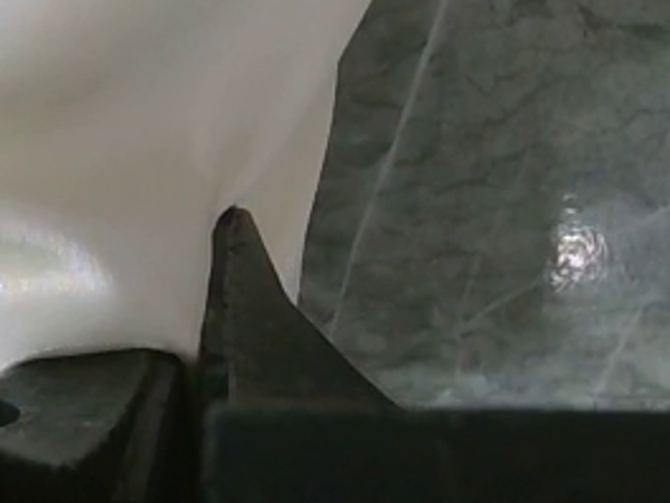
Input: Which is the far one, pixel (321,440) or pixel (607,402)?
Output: Pixel (607,402).
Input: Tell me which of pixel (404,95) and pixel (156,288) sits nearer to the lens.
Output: Pixel (156,288).
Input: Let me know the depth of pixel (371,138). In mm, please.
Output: 281 millimetres.
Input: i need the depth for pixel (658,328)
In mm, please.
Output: 262 millimetres.
